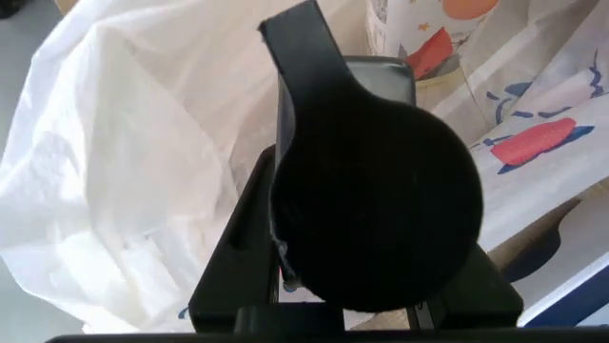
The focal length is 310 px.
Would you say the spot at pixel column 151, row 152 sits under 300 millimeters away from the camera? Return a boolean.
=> True
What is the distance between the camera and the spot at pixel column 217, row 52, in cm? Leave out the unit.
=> 15.3
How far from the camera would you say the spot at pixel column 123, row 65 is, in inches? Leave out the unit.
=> 5.2
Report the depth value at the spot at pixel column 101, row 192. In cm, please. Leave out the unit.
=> 13.7
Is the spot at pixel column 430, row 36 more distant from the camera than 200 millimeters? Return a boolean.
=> False
